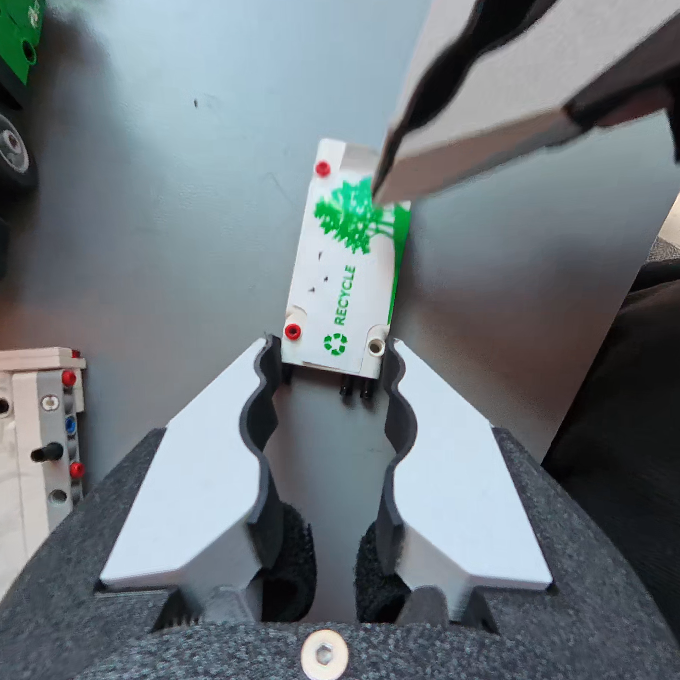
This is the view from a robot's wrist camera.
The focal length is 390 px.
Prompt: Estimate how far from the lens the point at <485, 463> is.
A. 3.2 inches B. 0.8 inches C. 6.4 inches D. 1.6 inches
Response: A

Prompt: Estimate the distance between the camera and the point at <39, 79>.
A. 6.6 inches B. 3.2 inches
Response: A

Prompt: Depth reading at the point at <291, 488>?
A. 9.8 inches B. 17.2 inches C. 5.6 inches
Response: C

